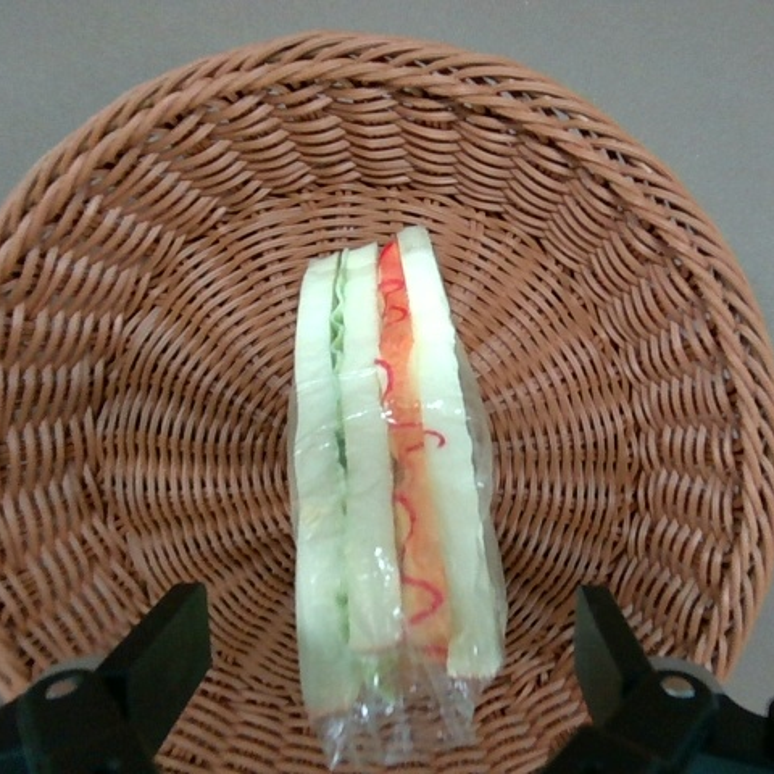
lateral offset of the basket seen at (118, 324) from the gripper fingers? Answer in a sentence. Relative to the jaws, the side-to-side position of the basket seen at (118, 324) is 114 millimeters to the left.
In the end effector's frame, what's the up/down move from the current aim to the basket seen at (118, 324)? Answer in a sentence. Looking through the wrist camera, the vertical separation between the gripper's forward line and the basket seen at (118, 324) is 66 millimeters up.
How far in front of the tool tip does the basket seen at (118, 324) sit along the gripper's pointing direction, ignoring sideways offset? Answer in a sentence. The along-axis distance from the fingertips to the basket seen at (118, 324) works out to 93 millimeters.
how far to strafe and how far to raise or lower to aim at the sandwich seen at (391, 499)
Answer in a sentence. The lateral and vertical move bringing the gripper in line with the sandwich seen at (391, 499) is 1 millimeter to the left and 27 millimeters up.
